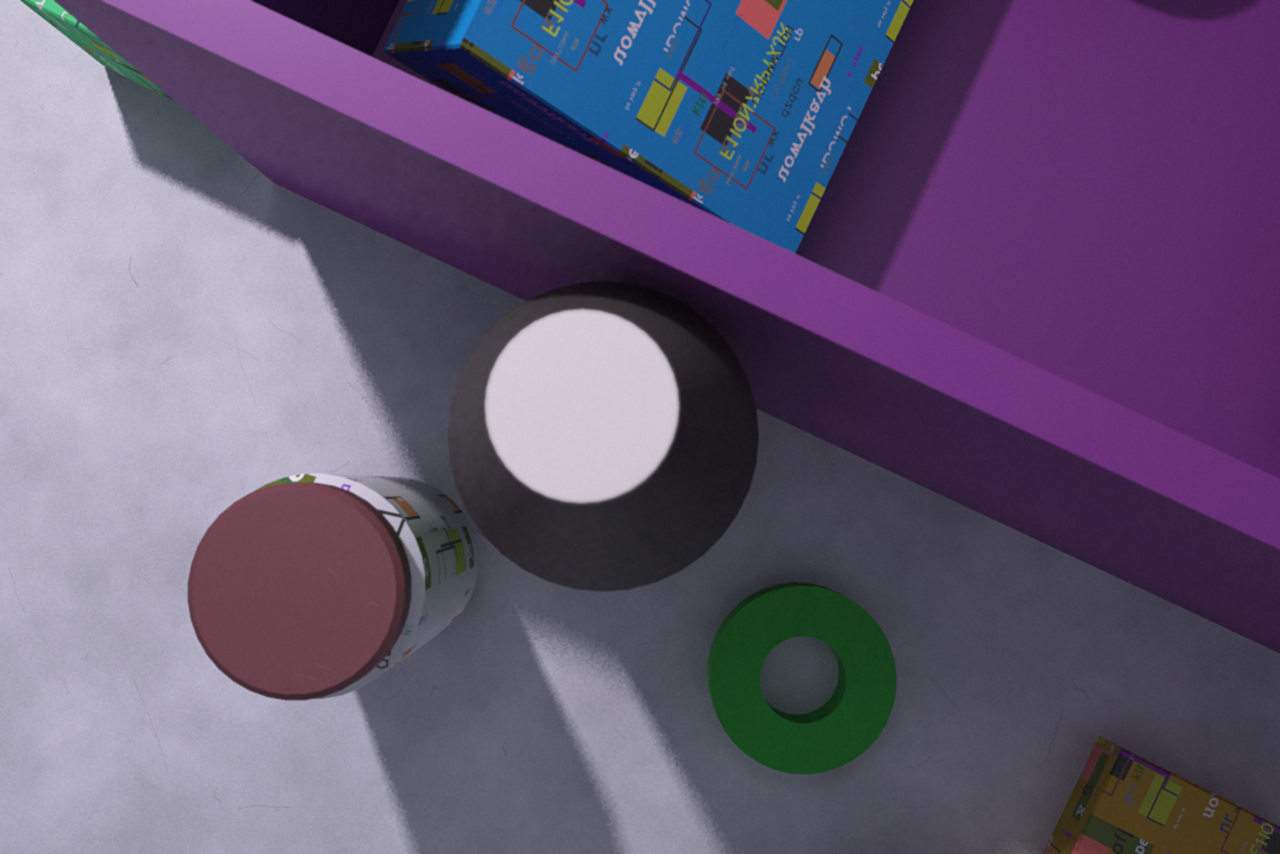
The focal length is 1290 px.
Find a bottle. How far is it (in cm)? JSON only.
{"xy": [603, 436], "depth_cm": 20.0}
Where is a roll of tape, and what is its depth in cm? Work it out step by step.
Pixel: (819, 728)
Edge pixels: (759, 591), (845, 763)
Apparent size = √((845 − 759)² + (763 − 591)²) = 192 px
Physical size ≈ 7.1 cm
Depth = focal length × physical size / apparent size = 1290 × 7.1 / 192 = 47.7 cm
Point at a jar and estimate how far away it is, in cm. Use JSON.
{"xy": [328, 581], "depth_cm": 35.1}
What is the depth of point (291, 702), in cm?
49.6
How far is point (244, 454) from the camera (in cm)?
50.1
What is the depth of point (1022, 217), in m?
0.502
